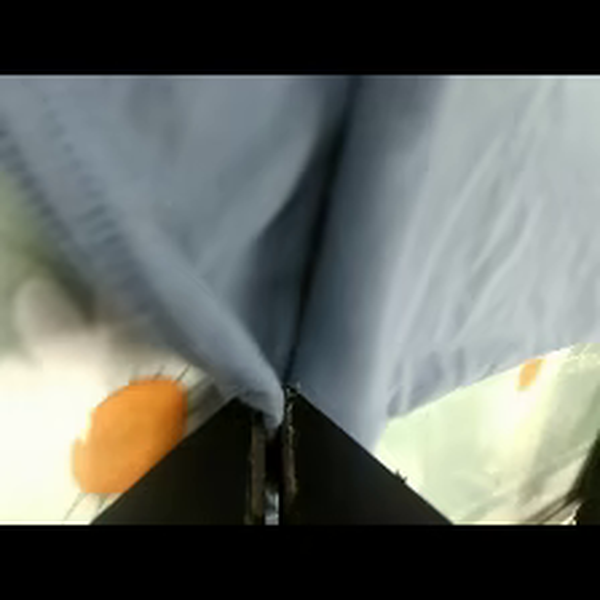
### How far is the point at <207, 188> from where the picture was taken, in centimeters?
16.4 cm

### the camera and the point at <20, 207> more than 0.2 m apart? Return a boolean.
false

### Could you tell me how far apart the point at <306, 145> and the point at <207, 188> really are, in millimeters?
35 mm

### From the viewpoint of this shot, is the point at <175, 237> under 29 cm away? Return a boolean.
true

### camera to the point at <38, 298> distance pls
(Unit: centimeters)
14.3 cm

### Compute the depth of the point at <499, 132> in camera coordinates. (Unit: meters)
0.253 m

